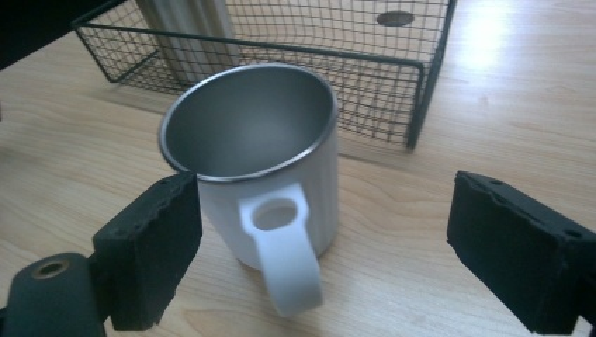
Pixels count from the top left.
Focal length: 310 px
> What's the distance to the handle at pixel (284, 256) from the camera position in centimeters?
11.1 cm
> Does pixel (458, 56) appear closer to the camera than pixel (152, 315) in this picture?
no
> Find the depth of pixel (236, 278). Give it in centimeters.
20.0 cm
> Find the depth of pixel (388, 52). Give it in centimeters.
35.4 cm
